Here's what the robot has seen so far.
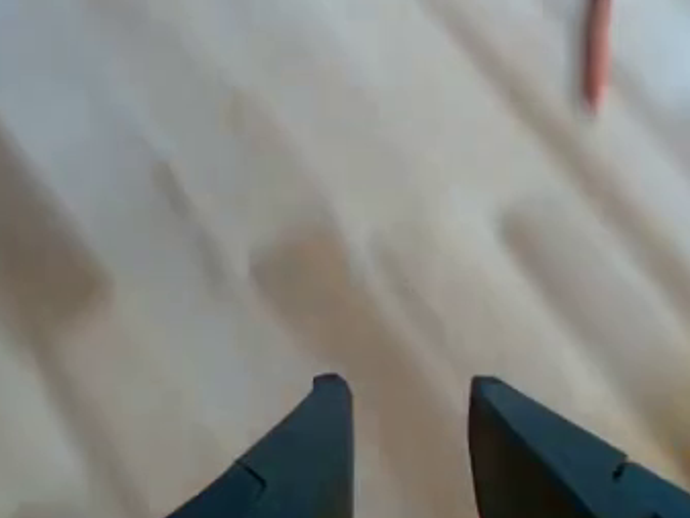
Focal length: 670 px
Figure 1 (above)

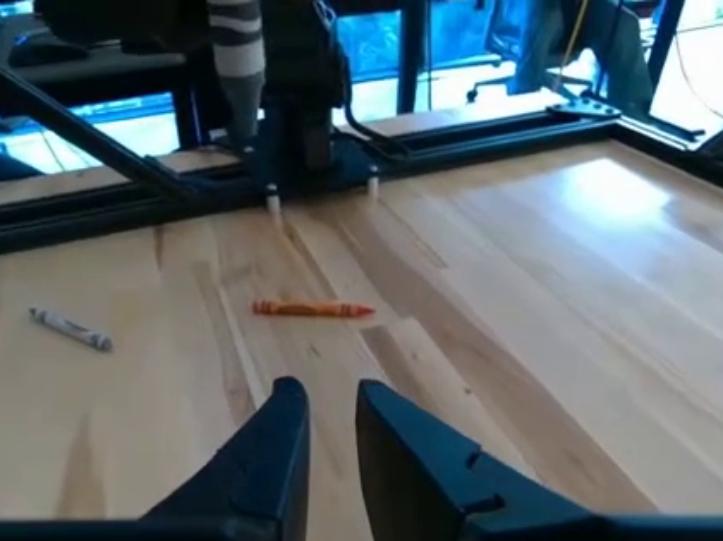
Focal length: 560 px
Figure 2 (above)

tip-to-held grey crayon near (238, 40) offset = Left by 2 cm, then up by 6 cm, then forward by 1 cm.
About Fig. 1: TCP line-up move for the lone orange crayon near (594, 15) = Right by 10 cm, then up by 7 cm.
